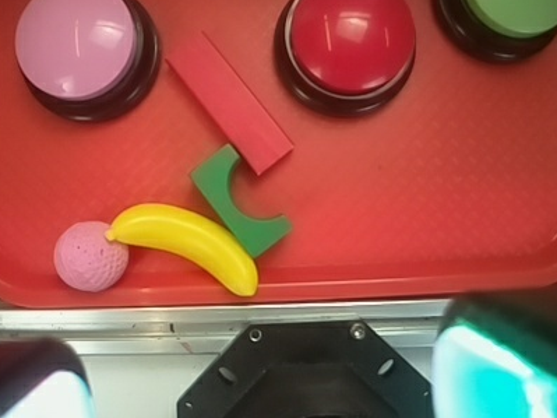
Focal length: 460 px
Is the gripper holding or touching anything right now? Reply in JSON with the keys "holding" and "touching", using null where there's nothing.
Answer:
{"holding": null, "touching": null}
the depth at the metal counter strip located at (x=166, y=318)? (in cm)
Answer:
About 27.6 cm.
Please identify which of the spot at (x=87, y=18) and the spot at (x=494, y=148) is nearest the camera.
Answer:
The spot at (x=87, y=18).
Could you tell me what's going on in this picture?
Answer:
A gripper is poised at the edge of a red tray with several colourful objects on it. There are three domed buttons with black bases along the top, and below them a red block, a green block with a curved cutout, a yellow banana and a pink dimpled ball. A metal strip runs along beneath the tray.
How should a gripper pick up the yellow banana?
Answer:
Close the fingers gently across its narrow middle, then lift it straight up.
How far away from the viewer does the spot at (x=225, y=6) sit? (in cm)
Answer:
About 28.7 cm.
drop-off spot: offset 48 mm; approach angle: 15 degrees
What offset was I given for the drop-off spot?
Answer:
The drop-off spot's offset is 48 mm.
